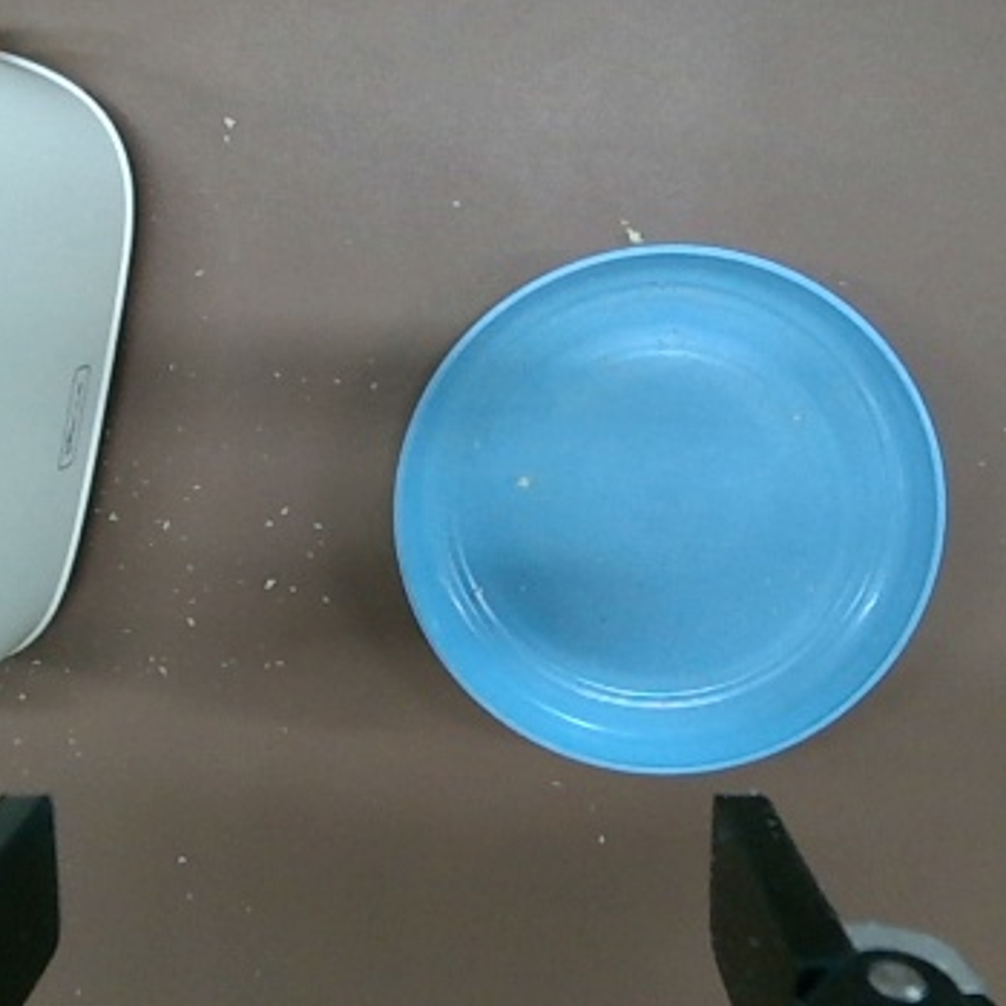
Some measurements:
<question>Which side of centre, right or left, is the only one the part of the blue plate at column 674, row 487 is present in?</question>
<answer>Right.</answer>
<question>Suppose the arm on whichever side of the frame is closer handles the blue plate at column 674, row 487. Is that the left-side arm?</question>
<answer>No.</answer>
